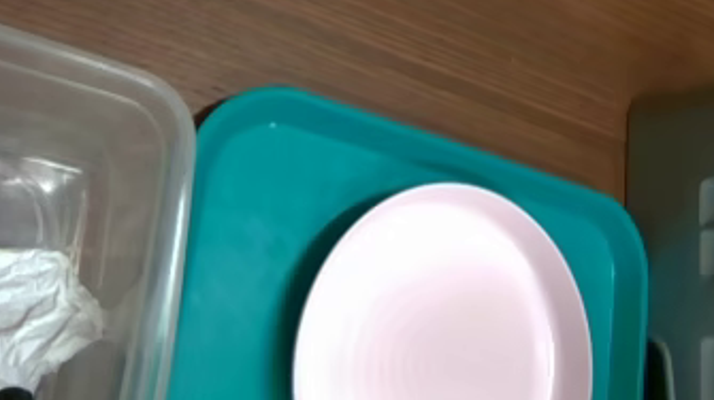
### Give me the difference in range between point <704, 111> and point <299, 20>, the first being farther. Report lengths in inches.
about 3.0 inches

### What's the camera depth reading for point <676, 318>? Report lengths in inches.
about 16.5 inches

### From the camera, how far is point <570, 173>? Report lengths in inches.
about 17.4 inches

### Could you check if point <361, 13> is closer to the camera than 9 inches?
no

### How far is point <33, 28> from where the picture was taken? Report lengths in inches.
about 11.5 inches

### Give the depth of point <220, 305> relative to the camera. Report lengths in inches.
about 12.4 inches

